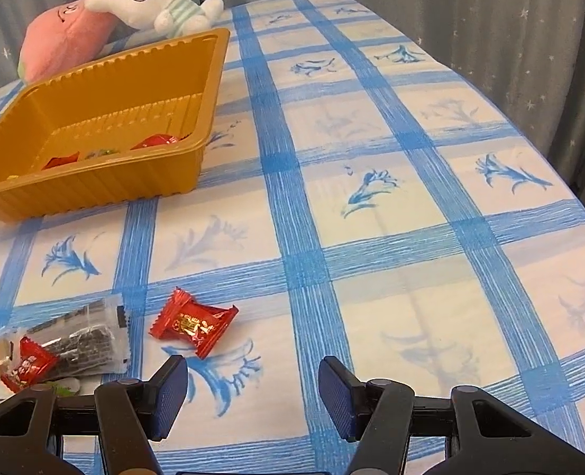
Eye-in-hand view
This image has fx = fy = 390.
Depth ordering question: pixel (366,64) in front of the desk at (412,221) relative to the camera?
no

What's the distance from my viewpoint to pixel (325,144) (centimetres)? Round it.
Pixel (325,144) sits 33cm from the camera.

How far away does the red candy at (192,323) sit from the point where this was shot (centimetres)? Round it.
The red candy at (192,323) lies at roughly 21cm from the camera.

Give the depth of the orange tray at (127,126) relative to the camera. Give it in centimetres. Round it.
The orange tray at (127,126) has a depth from the camera of 39cm.

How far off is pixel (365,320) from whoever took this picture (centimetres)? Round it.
Looking through the camera, pixel (365,320) is about 22cm away.

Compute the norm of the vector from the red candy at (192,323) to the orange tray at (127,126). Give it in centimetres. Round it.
The distance of the red candy at (192,323) from the orange tray at (127,126) is about 28cm.

